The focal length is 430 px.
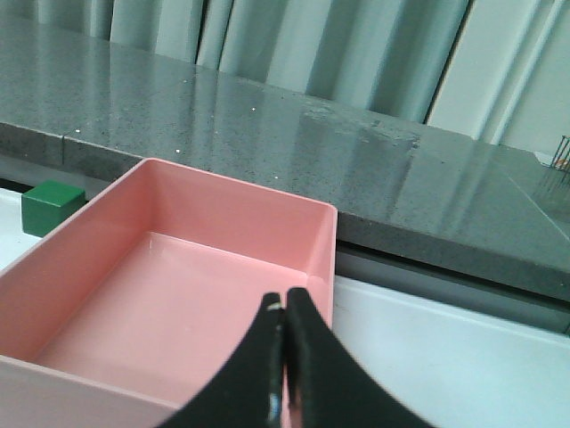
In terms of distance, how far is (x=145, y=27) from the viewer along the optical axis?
1.124 metres

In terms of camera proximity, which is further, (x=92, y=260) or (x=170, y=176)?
(x=170, y=176)

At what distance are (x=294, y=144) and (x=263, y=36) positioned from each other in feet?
1.650

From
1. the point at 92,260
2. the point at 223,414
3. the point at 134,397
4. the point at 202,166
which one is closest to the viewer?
the point at 223,414

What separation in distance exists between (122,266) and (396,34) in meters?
0.871

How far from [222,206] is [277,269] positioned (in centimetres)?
10.6

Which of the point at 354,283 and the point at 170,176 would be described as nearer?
the point at 170,176

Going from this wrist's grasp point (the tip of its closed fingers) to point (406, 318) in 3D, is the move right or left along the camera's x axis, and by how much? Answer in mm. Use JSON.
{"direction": "right", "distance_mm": 142}

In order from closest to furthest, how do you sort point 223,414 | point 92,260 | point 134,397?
point 223,414, point 134,397, point 92,260

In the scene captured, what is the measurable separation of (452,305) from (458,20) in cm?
72.0

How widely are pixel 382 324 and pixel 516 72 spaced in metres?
0.779

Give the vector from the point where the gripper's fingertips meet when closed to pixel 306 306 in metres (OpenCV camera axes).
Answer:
(0.004, -0.008, -0.015)

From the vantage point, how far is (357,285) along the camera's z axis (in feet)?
1.865

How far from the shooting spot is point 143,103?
0.747 meters

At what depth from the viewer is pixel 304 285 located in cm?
53.3

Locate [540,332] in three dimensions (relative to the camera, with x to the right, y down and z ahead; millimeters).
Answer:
(323, 163, 564)

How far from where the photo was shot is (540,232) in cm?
61.4

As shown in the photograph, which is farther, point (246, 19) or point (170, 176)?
point (246, 19)

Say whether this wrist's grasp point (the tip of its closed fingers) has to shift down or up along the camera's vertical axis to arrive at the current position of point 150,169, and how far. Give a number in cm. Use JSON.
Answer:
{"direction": "up", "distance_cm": 7.3}

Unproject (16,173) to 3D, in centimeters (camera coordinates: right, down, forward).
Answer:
(-36.1, -4.1, 58.4)

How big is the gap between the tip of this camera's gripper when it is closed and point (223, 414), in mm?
54

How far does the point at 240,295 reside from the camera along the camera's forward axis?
0.489 meters

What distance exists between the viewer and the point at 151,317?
0.432 meters

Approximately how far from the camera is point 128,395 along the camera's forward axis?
9.75 inches

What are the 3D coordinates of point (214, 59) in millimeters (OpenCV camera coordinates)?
(-189, -369, 1111)

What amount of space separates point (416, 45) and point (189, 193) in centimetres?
78.6

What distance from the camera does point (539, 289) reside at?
54.1cm
